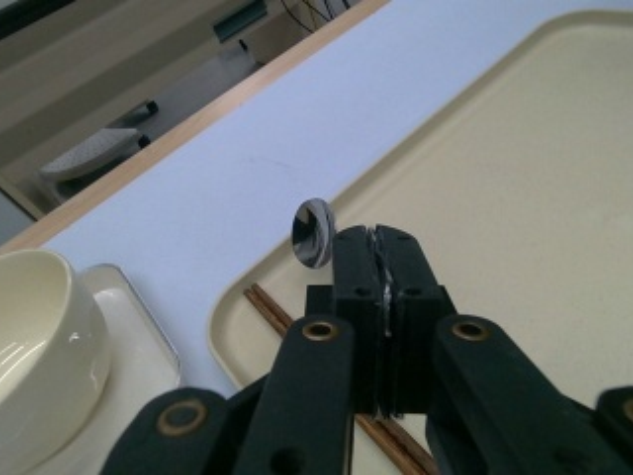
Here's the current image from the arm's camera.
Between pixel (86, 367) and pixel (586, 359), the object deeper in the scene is pixel (86, 367).
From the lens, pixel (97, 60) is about 125.0 centimetres away.
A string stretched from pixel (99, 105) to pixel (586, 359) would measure 143.3 centimetres.
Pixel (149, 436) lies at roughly 5.3 centimetres from the camera.
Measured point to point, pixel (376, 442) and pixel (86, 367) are 14.2 centimetres apart.
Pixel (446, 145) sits 29.3 centimetres from the camera.
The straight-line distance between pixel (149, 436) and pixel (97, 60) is 144.7 centimetres.
